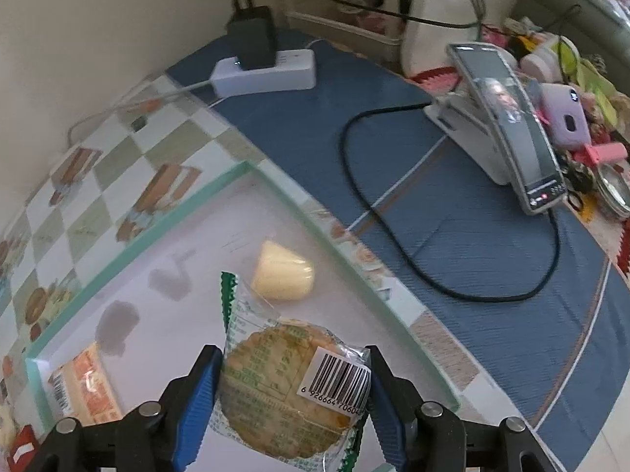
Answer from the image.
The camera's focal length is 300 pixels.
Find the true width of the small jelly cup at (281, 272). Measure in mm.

Probably around 39mm.

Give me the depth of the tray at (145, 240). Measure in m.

About 0.224m from the camera.

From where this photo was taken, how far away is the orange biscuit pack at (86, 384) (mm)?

Depth: 184mm.

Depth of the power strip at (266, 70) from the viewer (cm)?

The depth is 27.0cm.

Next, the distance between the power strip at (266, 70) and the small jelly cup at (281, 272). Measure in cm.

It comes to 23.5cm.

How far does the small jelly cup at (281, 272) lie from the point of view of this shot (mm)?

Roughly 184mm.

